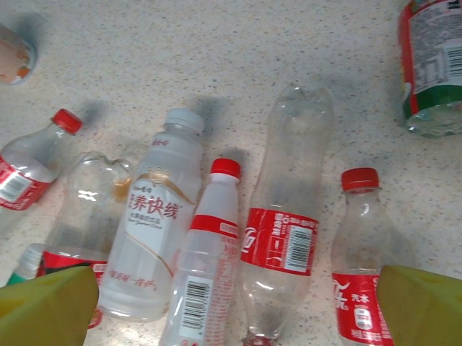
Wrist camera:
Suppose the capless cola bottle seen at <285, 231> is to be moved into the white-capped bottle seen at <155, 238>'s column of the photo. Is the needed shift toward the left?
Yes

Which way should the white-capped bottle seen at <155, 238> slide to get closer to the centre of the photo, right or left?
Right

